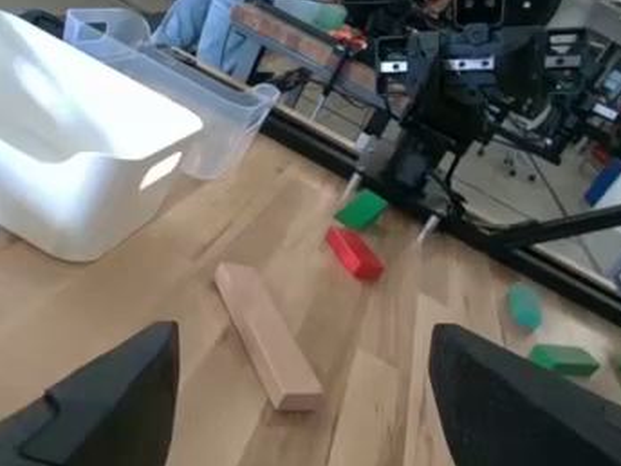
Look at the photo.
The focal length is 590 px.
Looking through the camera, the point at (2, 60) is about 44.0 cm away.
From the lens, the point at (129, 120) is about 44.0 cm away.
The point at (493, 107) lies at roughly 58.3 cm from the camera.
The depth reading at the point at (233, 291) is 38.7 cm.
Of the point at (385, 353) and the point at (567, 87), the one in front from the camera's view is the point at (385, 353).
